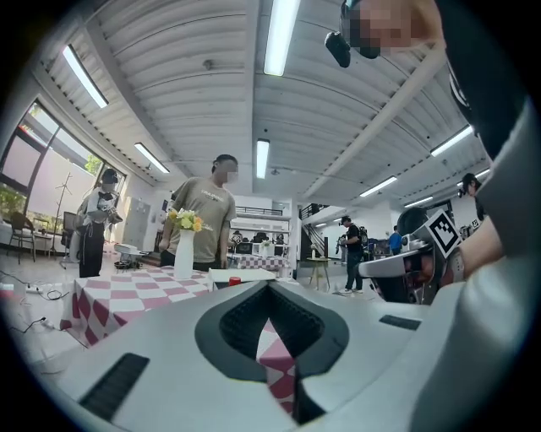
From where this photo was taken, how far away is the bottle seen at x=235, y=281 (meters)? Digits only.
0.31
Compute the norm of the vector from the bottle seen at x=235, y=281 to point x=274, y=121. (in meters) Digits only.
2.34
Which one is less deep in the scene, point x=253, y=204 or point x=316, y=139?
point x=316, y=139
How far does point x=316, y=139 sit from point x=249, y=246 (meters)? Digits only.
2.54
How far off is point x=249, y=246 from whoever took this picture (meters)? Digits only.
2.62
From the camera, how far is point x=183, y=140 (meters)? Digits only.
2.17
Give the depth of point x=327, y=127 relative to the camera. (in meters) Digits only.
1.85
